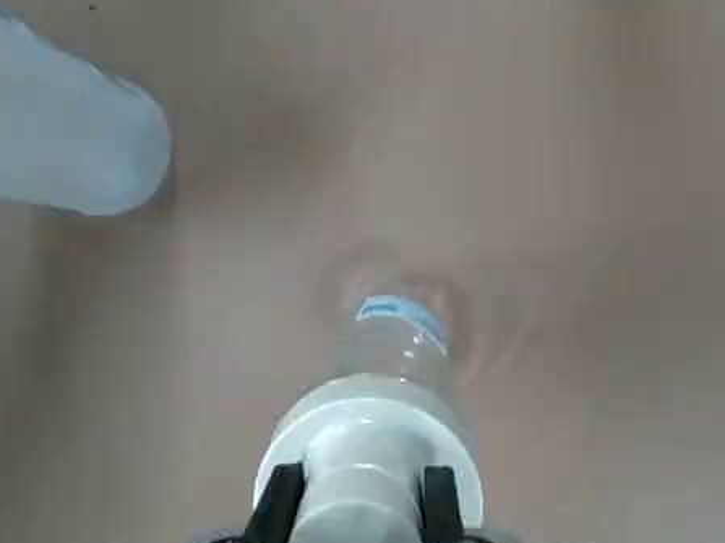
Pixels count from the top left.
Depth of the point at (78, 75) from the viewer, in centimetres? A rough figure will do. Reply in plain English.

The point at (78, 75) sits 31 cm from the camera.

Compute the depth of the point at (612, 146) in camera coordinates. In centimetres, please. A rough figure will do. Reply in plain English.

The camera's distance to the point at (612, 146) comes out to 39 cm.

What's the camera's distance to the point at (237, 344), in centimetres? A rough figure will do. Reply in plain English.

Looking through the camera, the point at (237, 344) is about 41 cm away.

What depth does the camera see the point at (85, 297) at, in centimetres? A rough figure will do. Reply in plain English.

The camera's distance to the point at (85, 297) comes out to 42 cm.

